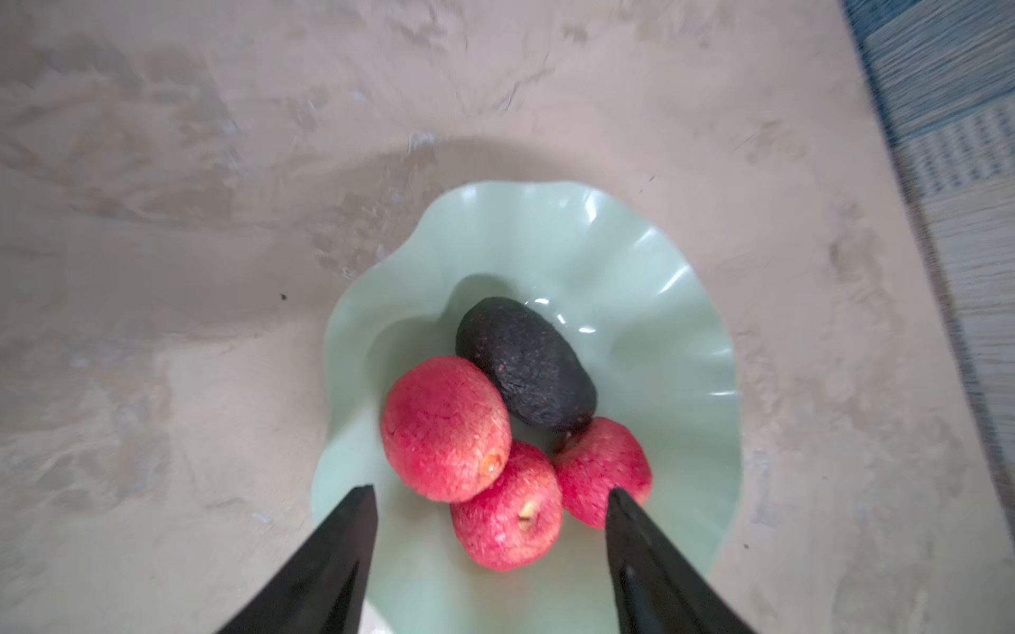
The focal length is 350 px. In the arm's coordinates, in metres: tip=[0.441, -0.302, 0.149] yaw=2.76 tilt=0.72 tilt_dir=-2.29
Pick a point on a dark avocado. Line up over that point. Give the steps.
Dark avocado: at (513, 344)
Going straight down, the gripper lands at: (449, 470)
Offset right in the picture ≈ 0.036 m
Offset up in the picture ≈ 0.050 m
Picture right, in the arm's axes = (cos(yaw), sin(yaw)) = (cos(2.76), sin(2.76)) = (-0.928, 0.372)
Picture up, in the arm's axes = (-sin(yaw), cos(yaw)) = (-0.372, -0.928)
Move = offset right × picture right + offset up × picture up = 0.036 × (-0.928, 0.372) + 0.050 × (-0.372, -0.928) = (-0.052, -0.033) m
New position = tip + move = (0.441, -0.302) + (-0.052, -0.033) = (0.389, -0.335) m
Length of the move = √((-0.052)² + (-0.033)²) = 0.062 m
Lined up to begin with (within 0.02 m)? 0.062 ≥ 0.02, so no
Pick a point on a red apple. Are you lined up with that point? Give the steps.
Red apple: at (445, 426)
Going straight down, the gripper lands at: (449, 470)
Offset right in the picture ≈ -0.001 m
Offset up in the picture ≈ 0.016 m
Picture right, in the arm's axes = (cos(yaw), sin(yaw)) = (cos(2.76), sin(2.76)) = (-0.928, 0.372)
Picture up, in the arm's axes = (-sin(yaw), cos(yaw)) = (-0.372, -0.928)
Move = offset right × picture right + offset up × picture up = -0.001 × (-0.928, 0.372) + 0.016 × (-0.372, -0.928) = (-0.005, -0.015) m
New position = tip + move = (0.441, -0.302) + (-0.005, -0.015) = (0.436, -0.317) m
Length of the move = √((-0.005)² + (-0.015)²) = 0.016 m
Lined up (within 0.02 m)? 0.016 < 0.02, so yes
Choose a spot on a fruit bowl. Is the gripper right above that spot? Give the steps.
Fruit bowl: at (551, 245)
Going straight down, the gripper lands at: (449, 470)
Offset right in the picture ≈ 0.067 m
Offset up in the picture ≈ 0.109 m
Picture right, in the arm's axes = (cos(yaw), sin(yaw)) = (cos(2.76), sin(2.76)) = (-0.928, 0.372)
Picture up, in the arm's axes = (-sin(yaw), cos(yaw)) = (-0.372, -0.928)
Move = offset right × picture right + offset up × picture up = 0.067 × (-0.928, 0.372) + 0.109 × (-0.372, -0.928) = (-0.103, -0.076) m
New position = tip + move = (0.441, -0.302) + (-0.103, -0.076) = (0.338, -0.378) m
Length of the move = √((-0.103)² + (-0.076)²) = 0.128 m
Lined up (within 0.02 m)? 0.128 ≥ 0.02, so no
